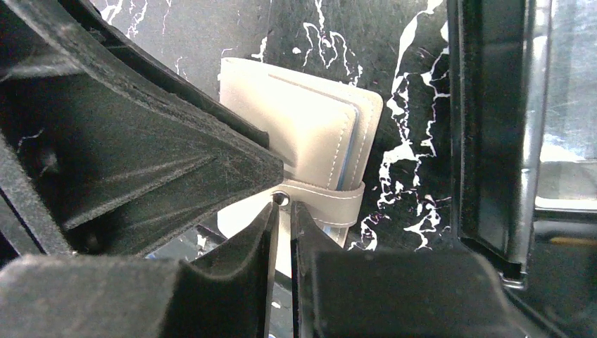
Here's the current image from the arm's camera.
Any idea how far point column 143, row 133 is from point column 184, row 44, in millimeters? 101 mm.
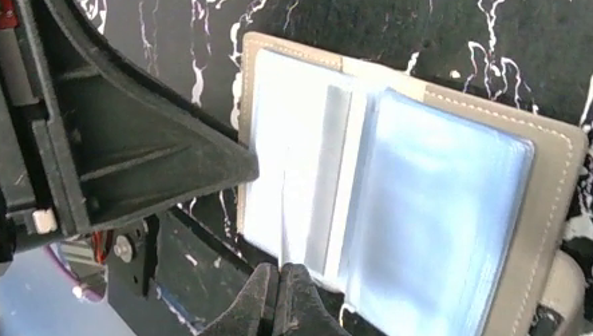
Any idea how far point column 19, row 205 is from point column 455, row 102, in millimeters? 166 mm.
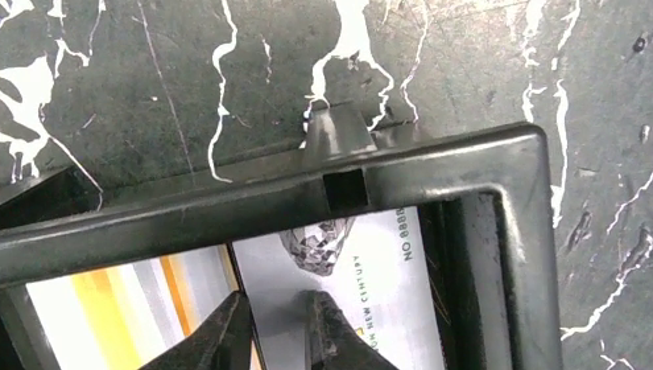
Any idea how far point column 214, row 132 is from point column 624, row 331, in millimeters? 152 mm.
